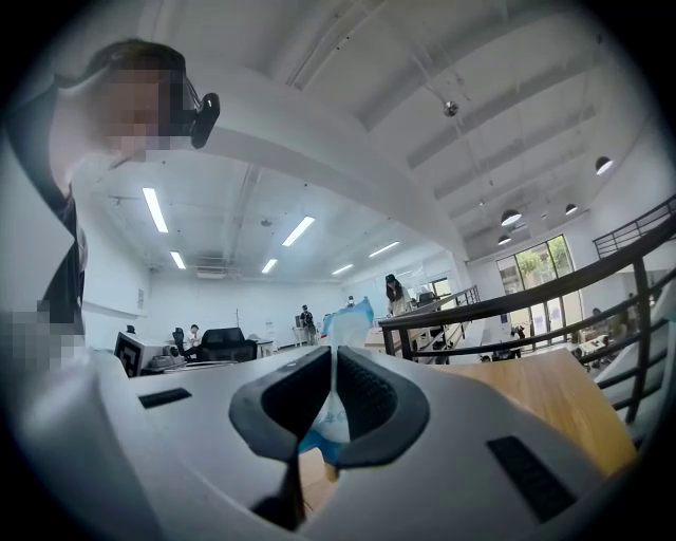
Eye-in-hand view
Input: Depth estimate for the spot at <364, 203>, please. A rough figure will do.
Output: 5 feet
Input: Quick one: the spot at <227, 358> or the spot at <464, 197>, which is farther out from the camera?
Output: the spot at <464, 197>
Input: What's the distance from my viewpoint to the spot at <324, 185>? A rough figure will do.
Output: 4 feet
Input: Quick one: depth of the spot at <389, 178>? A rough figure will do.
Output: 6 feet
Input: Depth reading at the spot at <190, 324>? A rough figure will do.
Output: 14 feet
Input: What distance separates the spot at <258, 187> from the camera? A rough figure will do.
Output: 9 feet
